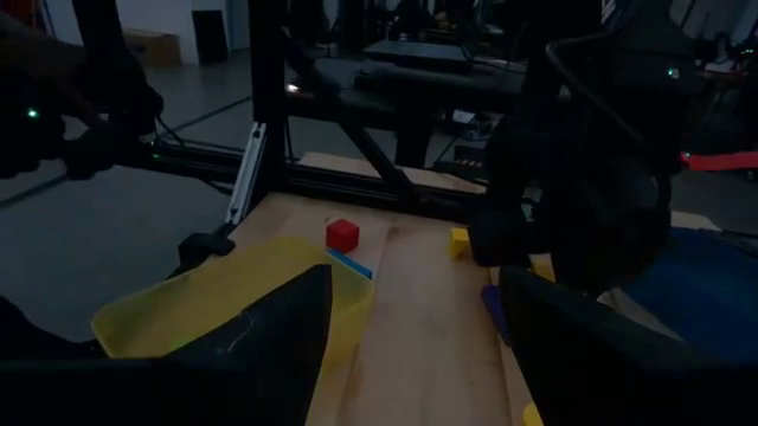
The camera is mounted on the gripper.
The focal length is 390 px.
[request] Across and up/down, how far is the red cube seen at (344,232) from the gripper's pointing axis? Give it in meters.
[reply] It's 0.059 m left and 0.131 m down in the gripper's frame.
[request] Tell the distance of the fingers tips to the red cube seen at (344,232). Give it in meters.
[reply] 0.369 m away.
